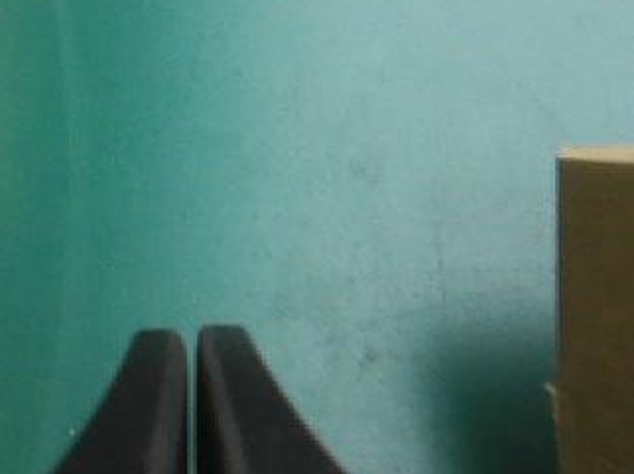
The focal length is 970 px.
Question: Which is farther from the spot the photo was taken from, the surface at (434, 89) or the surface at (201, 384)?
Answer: The surface at (434, 89) sits farther back.

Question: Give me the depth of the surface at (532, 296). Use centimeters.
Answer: Depth: 42.2 cm.

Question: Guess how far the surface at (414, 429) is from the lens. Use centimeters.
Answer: Maybe 39.4 cm.

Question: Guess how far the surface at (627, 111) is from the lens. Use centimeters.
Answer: 46.3 cm.

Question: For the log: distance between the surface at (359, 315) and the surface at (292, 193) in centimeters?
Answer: ~5.9 cm

